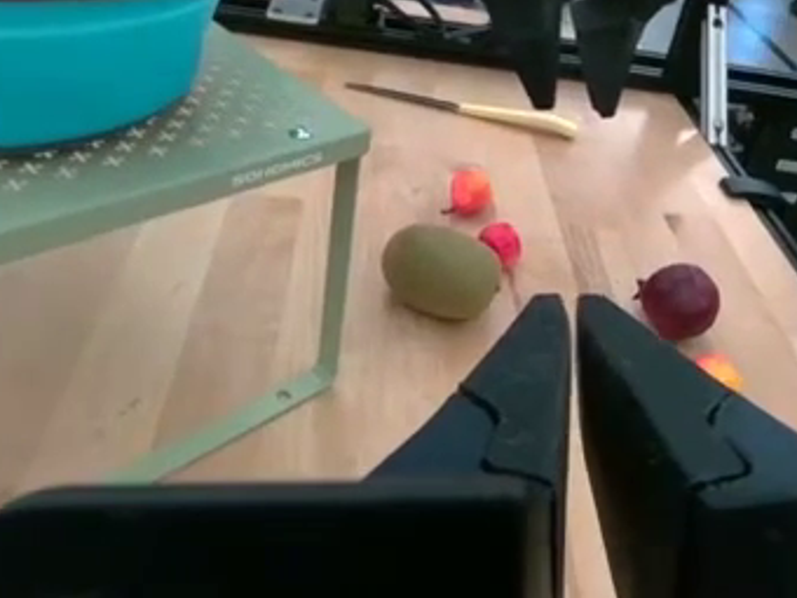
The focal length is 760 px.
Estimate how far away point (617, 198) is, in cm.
62.8
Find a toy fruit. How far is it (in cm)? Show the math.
Pixel: (439, 266)
Edges: (386, 251), (492, 293)
Apparent span = sqrt((492 - 386)**2 + (293 - 251)**2) = 114 px
Actual span ~ 6.8 cm
Distance from the camera = focal length * actual span / apparent span = 760 * 6.8 / 114 = 45.3 cm
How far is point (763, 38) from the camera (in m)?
3.839
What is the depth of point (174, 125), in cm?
29.2
